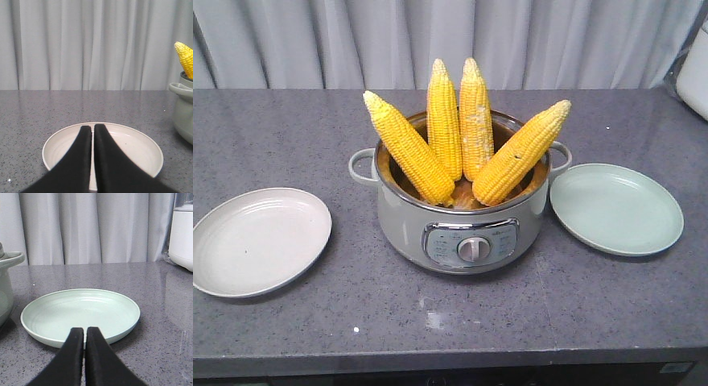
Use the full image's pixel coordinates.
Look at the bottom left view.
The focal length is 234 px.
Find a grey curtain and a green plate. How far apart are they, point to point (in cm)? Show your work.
Grey curtain: at (100, 222), depth ≈ 76.7 cm
Green plate: at (76, 310), depth ≈ 44.3 cm
Offset across the image ≈ 26.0 cm
Depth offset = 76.7 − 44.3 = 32.4 cm
Straight-line distance = √(offset across the image² + depth offset²) = √(26.0² + 32.4²) = 41.5 cm
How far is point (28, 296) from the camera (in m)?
0.54
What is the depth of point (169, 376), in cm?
28.4
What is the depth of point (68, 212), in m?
0.76
